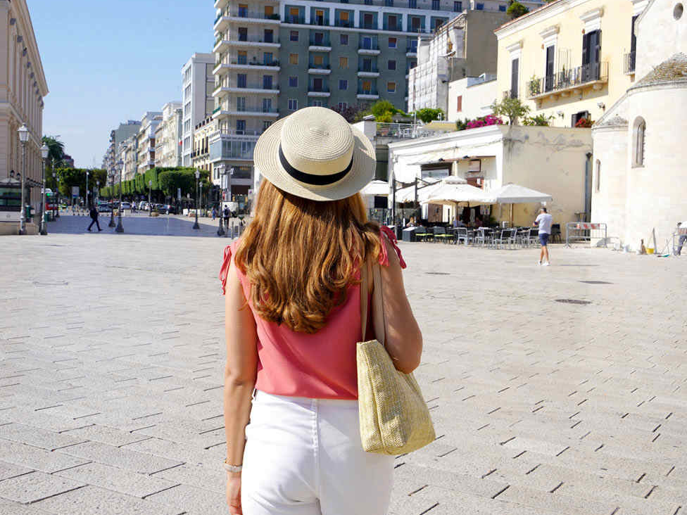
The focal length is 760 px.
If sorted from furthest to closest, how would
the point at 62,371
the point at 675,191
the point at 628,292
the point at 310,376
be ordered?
the point at 675,191 > the point at 628,292 > the point at 62,371 > the point at 310,376

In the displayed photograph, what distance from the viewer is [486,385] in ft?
21.5

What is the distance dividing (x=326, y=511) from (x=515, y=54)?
41.7 meters

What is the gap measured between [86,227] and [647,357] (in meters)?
40.4

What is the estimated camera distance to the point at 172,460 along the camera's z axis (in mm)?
4440

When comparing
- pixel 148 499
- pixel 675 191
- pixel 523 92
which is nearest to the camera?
pixel 148 499

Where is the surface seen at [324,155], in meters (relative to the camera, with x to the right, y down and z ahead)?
(-0.05, -0.30, 2.21)

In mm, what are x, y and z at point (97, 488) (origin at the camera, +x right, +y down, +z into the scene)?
(-1291, 1212, 3979)

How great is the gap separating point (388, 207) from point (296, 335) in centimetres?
3914

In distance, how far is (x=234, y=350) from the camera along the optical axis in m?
2.34

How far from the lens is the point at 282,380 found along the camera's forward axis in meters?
2.25

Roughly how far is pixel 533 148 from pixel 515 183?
186cm

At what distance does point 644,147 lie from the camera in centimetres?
2716

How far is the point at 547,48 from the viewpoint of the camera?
3840 cm

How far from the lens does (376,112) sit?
56050mm

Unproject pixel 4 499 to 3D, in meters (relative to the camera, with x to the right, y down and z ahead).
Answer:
(-1.70, 1.21, 3.79)

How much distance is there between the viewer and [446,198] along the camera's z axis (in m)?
29.4

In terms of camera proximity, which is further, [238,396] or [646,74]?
[646,74]

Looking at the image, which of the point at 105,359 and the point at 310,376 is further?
the point at 105,359

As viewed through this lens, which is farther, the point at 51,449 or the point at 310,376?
the point at 51,449

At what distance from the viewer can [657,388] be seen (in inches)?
263

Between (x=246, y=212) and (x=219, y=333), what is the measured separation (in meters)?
58.2

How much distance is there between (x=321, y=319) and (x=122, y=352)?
572cm
